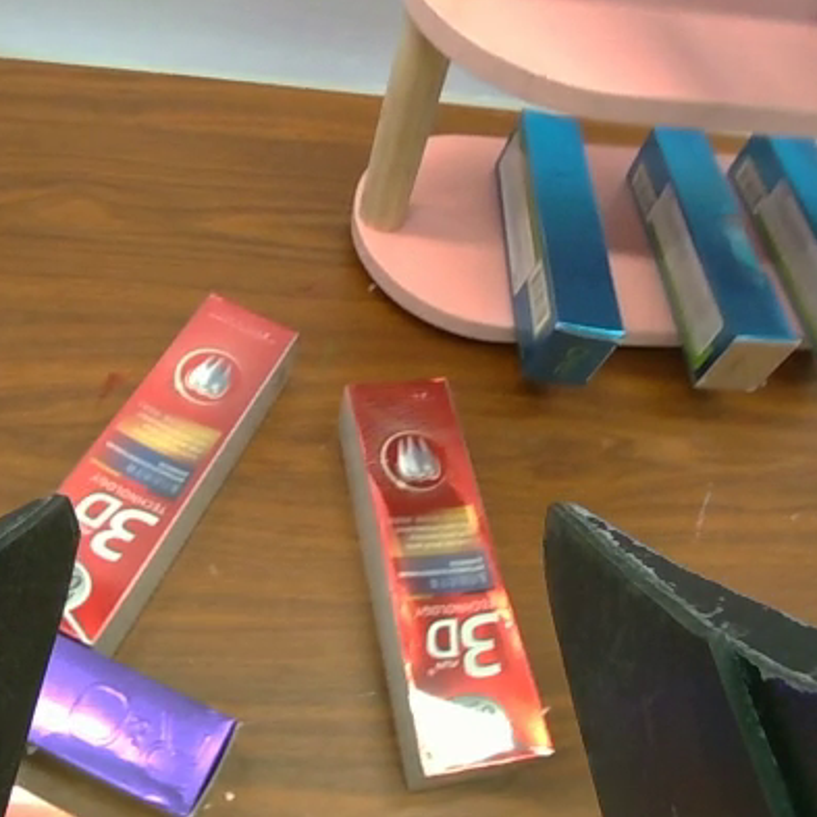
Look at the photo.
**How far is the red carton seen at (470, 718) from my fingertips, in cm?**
23.3 cm

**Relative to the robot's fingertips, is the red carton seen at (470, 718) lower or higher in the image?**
lower

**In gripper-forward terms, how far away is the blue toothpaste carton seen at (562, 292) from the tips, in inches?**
10.0 in

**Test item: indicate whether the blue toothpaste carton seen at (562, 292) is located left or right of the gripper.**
right

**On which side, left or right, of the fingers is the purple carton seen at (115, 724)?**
left

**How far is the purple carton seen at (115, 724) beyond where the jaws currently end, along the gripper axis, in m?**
0.030 m

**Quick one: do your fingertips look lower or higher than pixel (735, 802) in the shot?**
higher

